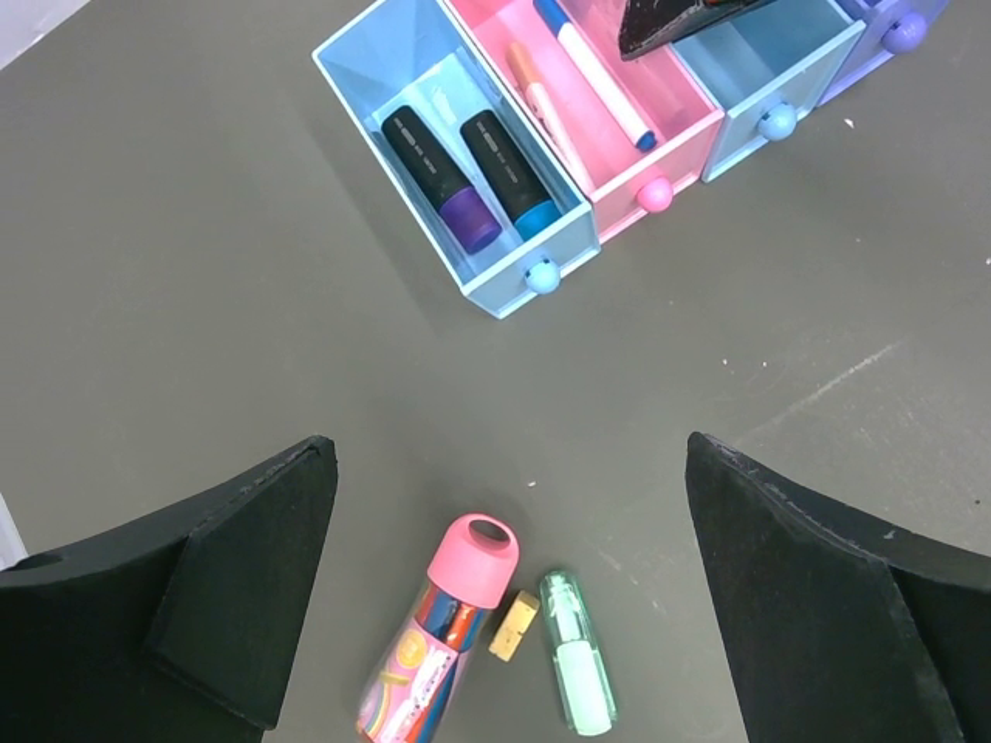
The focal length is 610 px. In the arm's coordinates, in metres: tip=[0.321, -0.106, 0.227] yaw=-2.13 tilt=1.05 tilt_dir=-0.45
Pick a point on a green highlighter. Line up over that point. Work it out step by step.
Green highlighter: at (586, 695)
Spot straight below the gripper: (575, 465)
Offset right in the picture ≈ 0.005 m
Offset up in the picture ≈ -0.122 m
Picture right, in the arm's axes = (cos(yaw), sin(yaw)) = (cos(-2.13), sin(-2.13)) = (-0.531, -0.848)
Picture up, in the arm's axes = (-sin(yaw), cos(yaw)) = (0.848, -0.531)
Move = offset right * picture right + offset up * picture up = 0.005 * (-0.531, -0.848) + (-0.122) * (0.848, -0.531) = (-0.106, 0.061) m
Goal = tip + move = (0.321, -0.106) + (-0.106, 0.061) = (0.215, -0.045) m
Length of the move = sqrt((-0.106)^2 + 0.061^2) = 0.122 m
Lined up to begin with (within 0.02 m)? 0.122 >= 0.02, so no
